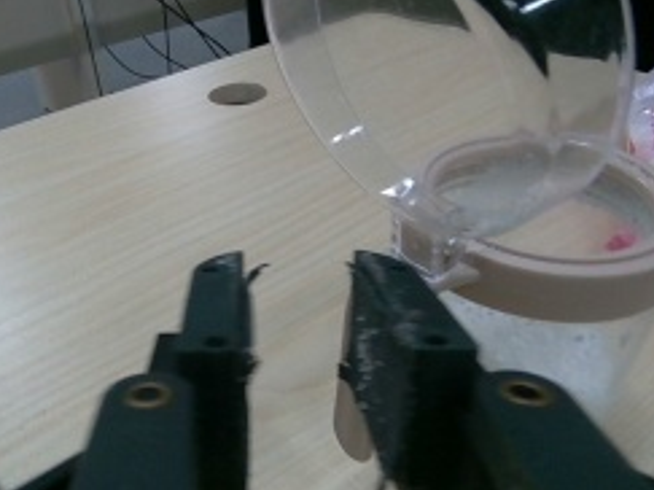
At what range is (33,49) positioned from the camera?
131.1cm

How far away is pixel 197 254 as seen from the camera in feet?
0.983

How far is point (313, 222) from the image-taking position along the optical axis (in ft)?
1.075

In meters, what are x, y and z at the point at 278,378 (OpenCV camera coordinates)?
(-0.020, 0.054, 0.234)

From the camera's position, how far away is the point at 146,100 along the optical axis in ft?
1.540

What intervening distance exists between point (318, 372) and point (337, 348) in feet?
0.053

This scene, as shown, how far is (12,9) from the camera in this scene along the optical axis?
4.077ft

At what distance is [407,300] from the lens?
9.2cm

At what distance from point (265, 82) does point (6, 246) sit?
0.904 ft

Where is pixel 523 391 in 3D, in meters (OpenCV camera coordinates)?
(0.024, 0.018, 0.075)

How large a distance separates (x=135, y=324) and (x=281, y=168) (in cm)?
15.9

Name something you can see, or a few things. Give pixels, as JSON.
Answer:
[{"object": "clear lid", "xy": [491, 17]}]

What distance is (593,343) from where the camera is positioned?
165mm

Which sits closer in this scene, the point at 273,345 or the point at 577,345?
the point at 577,345

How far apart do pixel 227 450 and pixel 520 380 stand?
4.1cm

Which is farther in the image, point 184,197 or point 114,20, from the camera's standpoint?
point 114,20

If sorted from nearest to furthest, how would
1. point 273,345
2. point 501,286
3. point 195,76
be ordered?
point 501,286 → point 273,345 → point 195,76

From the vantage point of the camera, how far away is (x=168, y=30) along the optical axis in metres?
1.489
